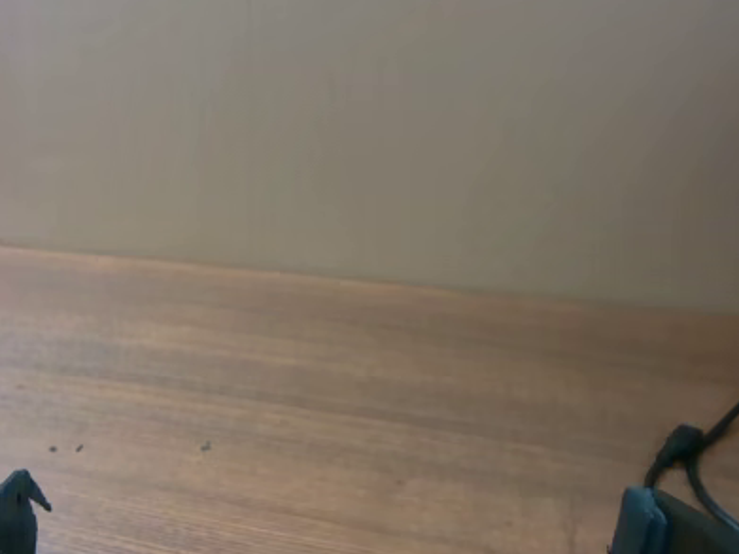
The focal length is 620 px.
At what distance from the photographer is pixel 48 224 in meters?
0.683

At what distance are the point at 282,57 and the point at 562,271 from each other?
0.339 m

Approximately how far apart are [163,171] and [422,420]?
390 mm

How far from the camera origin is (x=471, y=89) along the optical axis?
22.14 inches

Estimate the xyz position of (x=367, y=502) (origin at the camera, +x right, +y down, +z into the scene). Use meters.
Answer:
(-0.002, 0.131, 0.355)

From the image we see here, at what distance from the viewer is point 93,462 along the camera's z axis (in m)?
0.370

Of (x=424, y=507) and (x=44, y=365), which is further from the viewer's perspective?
(x=44, y=365)

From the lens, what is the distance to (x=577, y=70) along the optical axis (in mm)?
544

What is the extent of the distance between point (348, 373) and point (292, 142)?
25.1 cm

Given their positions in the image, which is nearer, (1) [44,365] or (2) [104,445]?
(2) [104,445]

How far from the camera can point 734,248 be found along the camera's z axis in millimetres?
583

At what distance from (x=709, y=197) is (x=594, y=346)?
6.95 inches

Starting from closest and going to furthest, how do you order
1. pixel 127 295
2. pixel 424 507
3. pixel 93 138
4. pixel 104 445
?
pixel 424 507, pixel 104 445, pixel 127 295, pixel 93 138

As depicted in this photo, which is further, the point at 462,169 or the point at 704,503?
the point at 462,169

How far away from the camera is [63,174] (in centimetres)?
65.5

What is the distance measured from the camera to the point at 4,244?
70.0 centimetres

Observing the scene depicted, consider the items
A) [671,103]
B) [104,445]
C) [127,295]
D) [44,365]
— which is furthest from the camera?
[127,295]

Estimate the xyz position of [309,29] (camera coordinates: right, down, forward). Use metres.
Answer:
(-0.056, -0.226, 0.562)

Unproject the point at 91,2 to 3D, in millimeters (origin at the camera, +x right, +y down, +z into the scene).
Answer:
(-269, -265, 580)

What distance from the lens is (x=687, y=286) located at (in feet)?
1.979

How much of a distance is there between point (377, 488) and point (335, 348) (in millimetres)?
168

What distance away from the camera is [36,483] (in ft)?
1.148

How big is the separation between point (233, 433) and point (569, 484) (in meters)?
0.216
